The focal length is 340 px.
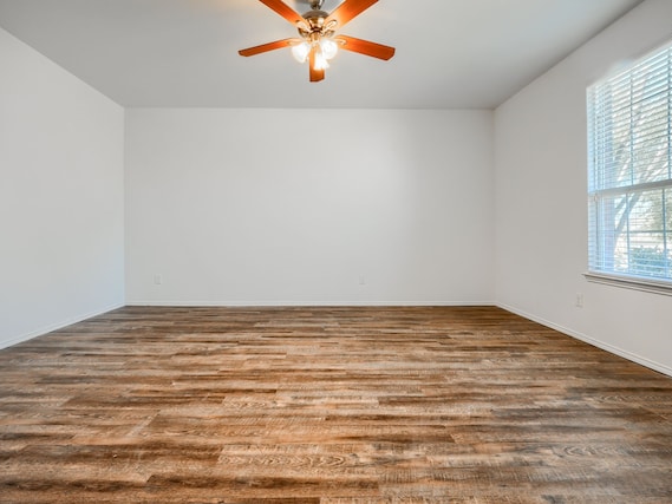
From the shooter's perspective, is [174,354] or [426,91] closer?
[174,354]

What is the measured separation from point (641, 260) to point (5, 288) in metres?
5.09

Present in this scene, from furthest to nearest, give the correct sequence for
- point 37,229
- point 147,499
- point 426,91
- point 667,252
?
point 426,91 → point 37,229 → point 667,252 → point 147,499

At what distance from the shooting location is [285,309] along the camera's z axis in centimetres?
443

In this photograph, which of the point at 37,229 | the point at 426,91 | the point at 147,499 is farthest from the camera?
the point at 426,91

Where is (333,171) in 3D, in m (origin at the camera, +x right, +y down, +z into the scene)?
(-0.04, -1.10, 4.70)

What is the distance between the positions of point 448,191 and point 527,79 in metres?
1.51

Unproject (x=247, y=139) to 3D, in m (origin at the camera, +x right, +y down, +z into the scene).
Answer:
(-1.21, -1.52, 4.62)

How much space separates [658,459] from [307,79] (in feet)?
12.8

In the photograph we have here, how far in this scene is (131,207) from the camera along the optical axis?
4.56 metres

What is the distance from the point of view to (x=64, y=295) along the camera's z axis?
137 inches

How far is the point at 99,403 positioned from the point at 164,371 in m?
0.49

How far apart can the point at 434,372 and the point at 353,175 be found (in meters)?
3.01

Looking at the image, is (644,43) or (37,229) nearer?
(644,43)

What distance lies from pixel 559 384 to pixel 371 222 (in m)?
2.94

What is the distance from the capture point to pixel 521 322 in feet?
12.6

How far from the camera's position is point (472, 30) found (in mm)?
2857

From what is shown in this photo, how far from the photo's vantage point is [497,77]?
3770 millimetres

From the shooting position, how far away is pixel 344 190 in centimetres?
472

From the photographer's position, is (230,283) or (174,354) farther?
(230,283)

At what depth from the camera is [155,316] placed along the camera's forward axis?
3.96 meters

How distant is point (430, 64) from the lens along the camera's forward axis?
3437 mm

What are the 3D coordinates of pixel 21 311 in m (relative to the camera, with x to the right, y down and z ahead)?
(-2.82, 0.53, 2.96)
